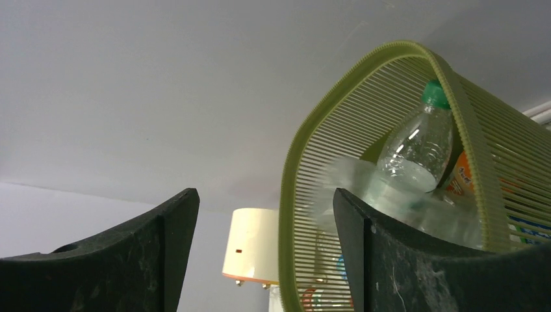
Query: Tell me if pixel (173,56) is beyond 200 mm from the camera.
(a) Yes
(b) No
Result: a
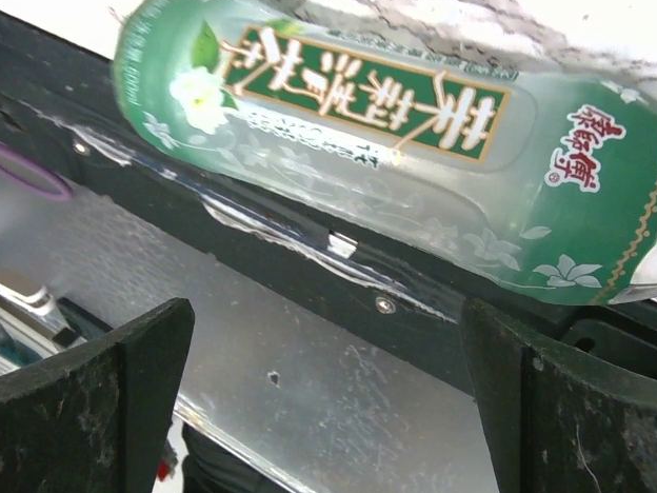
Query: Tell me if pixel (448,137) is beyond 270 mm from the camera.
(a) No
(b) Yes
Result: a
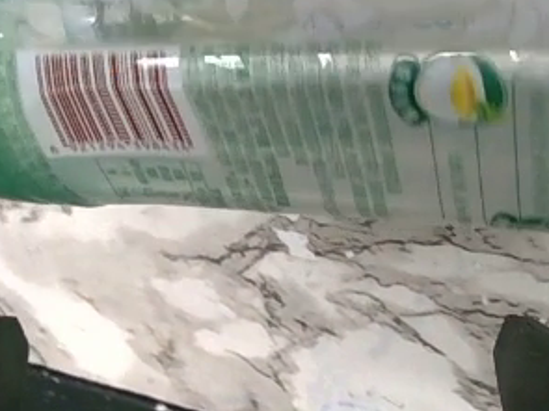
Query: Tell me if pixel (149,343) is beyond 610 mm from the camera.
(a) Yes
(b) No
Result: b
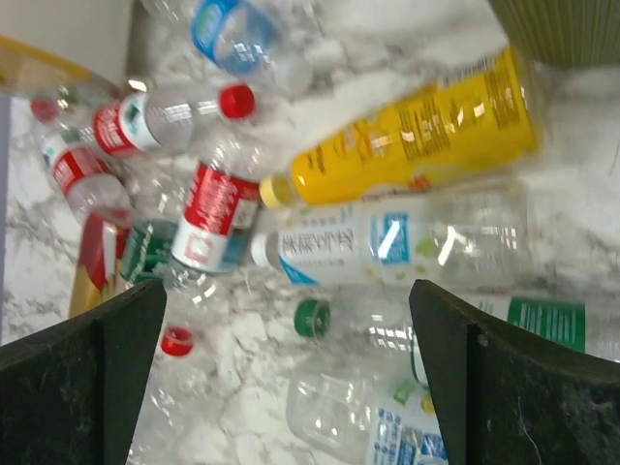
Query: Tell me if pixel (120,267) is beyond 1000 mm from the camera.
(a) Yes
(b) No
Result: b
